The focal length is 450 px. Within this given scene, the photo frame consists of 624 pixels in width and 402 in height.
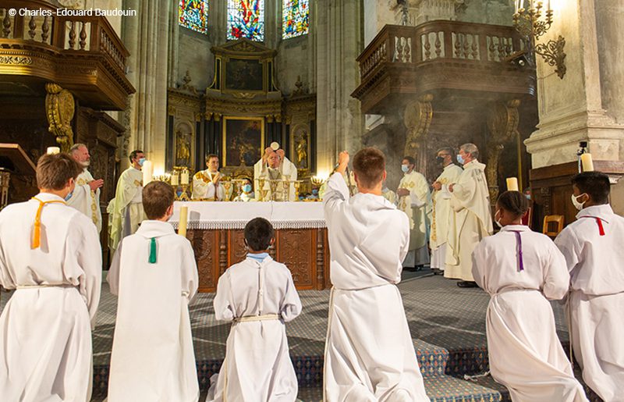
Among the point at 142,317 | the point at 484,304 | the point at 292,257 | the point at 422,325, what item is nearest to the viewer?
the point at 142,317

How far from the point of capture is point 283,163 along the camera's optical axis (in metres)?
7.04

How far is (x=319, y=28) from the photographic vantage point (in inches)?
691

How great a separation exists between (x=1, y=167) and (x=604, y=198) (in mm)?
4281

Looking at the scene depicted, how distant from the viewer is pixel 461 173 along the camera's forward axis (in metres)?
6.32

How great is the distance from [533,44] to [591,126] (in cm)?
145

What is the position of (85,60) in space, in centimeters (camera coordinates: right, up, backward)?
(-386, 239, -761)

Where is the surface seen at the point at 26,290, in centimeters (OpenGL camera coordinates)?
(-150, -47, -234)

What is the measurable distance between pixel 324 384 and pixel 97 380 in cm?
163

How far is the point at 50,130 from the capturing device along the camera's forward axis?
8.03 m

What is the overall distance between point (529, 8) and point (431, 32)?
2.99 m

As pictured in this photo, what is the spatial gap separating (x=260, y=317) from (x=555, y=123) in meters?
4.89

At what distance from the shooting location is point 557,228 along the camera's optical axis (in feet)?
17.4

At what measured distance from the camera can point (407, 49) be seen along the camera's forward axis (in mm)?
8828

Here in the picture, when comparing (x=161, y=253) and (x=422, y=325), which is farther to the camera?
(x=422, y=325)

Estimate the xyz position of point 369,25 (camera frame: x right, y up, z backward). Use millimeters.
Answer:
(1783, 5457, -13875)

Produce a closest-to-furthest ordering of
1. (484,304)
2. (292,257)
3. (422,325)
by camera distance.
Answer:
(422,325), (484,304), (292,257)

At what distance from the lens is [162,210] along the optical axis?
266 cm

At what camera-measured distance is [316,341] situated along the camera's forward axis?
358 centimetres

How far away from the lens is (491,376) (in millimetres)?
3191

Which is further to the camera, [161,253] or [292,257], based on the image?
[292,257]

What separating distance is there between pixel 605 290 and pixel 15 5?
857 cm
